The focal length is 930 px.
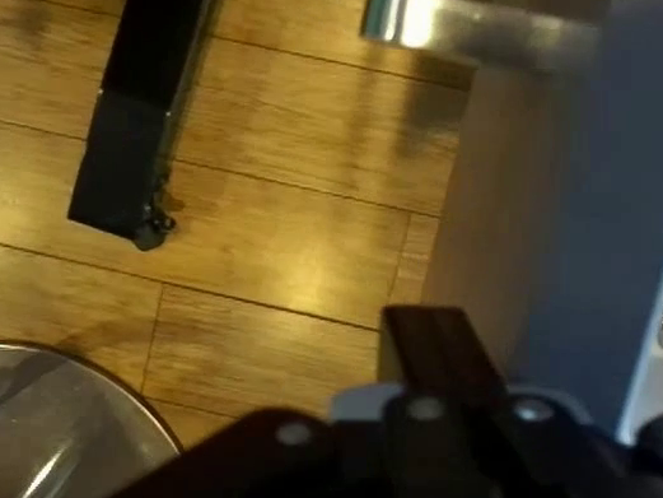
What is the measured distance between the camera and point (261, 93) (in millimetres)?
1027

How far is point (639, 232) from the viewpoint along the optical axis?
139mm

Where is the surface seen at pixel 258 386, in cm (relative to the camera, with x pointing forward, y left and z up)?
(108.6, 8.6, -16.1)

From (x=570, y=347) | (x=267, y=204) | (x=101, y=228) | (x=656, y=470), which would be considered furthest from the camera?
(x=267, y=204)

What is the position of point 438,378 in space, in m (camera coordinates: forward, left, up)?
(0.140, -0.016, -0.019)

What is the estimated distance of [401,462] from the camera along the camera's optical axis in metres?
0.108

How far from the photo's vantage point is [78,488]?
43.32 inches

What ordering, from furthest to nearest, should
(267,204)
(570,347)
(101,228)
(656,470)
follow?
(267,204), (101,228), (570,347), (656,470)

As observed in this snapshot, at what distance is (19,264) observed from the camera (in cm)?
106.1

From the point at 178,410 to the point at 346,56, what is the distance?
45.2cm

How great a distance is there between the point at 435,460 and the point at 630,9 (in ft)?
0.228

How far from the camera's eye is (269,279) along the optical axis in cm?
106.4

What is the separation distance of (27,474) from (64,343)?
171mm

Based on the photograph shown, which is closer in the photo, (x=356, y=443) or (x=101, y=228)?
(x=356, y=443)

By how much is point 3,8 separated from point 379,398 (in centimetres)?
99.0

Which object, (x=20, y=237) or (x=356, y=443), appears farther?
(x=20, y=237)

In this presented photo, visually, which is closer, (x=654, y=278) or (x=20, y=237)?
(x=654, y=278)

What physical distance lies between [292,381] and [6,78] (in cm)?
47.4

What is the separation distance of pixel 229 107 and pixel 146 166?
135mm

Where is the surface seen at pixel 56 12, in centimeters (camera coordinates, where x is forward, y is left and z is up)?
(101.3, 30.4, 26.1)

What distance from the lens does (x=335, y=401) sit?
0.145 m

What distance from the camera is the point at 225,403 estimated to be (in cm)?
109.1

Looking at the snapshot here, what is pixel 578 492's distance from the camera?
10.3 centimetres
